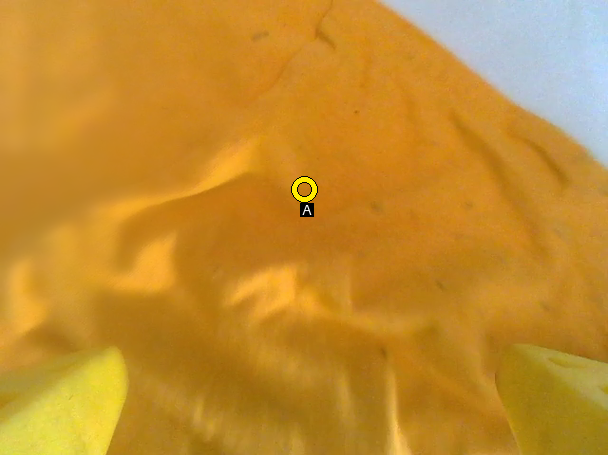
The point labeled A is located 70 mm from the end effector's fingertips.
